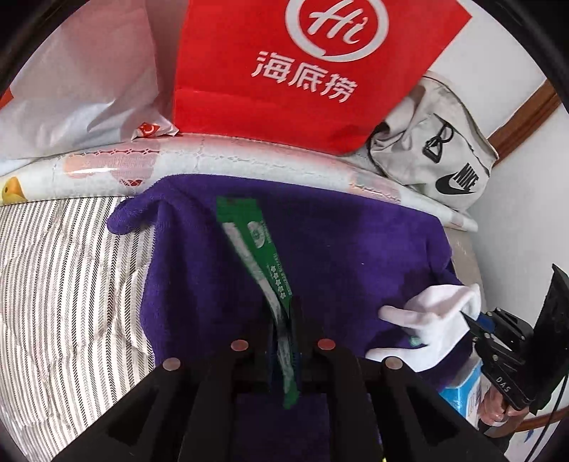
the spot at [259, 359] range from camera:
0.07 m.
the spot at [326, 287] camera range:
0.17 m.
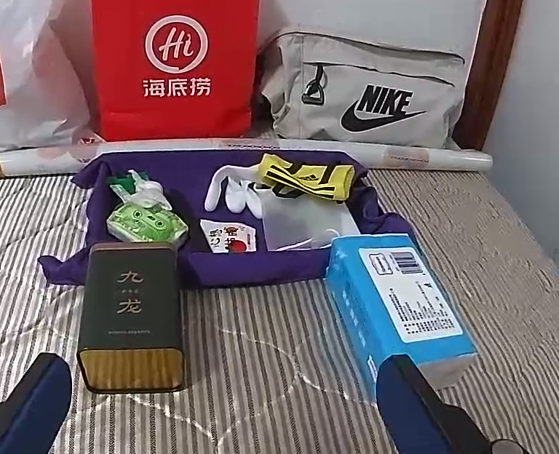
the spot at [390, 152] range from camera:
0.67 m.
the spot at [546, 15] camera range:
0.65 m.
